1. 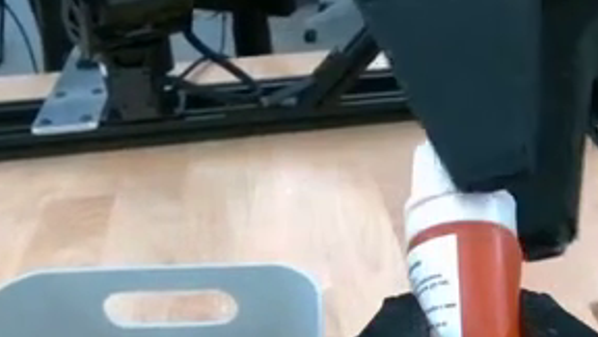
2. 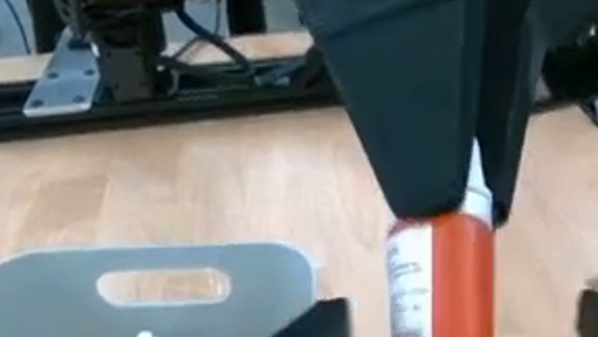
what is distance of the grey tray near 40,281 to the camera ~29.9 centimeters
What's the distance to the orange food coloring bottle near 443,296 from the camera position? ~9.9 centimeters
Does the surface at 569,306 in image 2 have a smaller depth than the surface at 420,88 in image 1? nope
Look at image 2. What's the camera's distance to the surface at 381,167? ~10.8 centimeters
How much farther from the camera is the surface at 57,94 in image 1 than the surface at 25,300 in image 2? 31.2 centimeters
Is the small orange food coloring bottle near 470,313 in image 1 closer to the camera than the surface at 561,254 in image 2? yep
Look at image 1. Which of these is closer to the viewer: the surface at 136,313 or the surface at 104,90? the surface at 136,313
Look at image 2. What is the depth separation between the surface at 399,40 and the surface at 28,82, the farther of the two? ~50.7 centimeters
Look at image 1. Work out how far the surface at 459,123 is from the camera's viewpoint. ~9.9 centimeters
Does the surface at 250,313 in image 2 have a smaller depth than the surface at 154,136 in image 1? yep
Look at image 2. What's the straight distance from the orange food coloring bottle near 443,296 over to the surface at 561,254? ~31.8 centimeters
